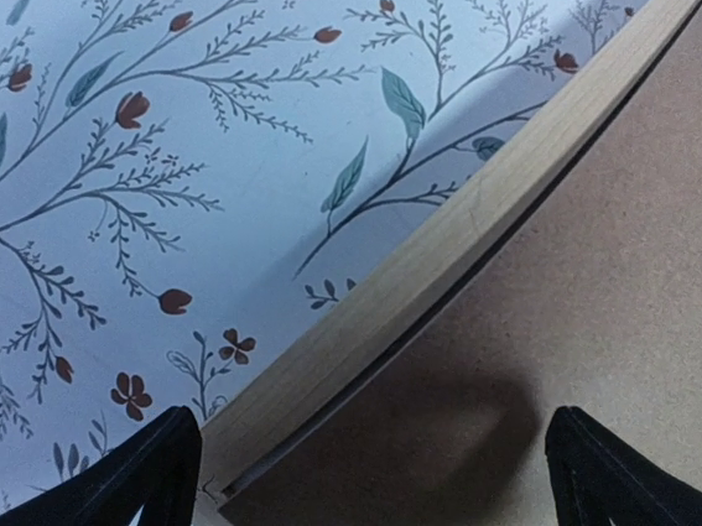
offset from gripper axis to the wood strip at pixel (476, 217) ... right: 0.03 m, up: 0.04 m
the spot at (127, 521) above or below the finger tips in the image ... below
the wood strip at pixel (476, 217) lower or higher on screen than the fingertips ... higher
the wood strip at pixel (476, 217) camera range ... 0.12 m
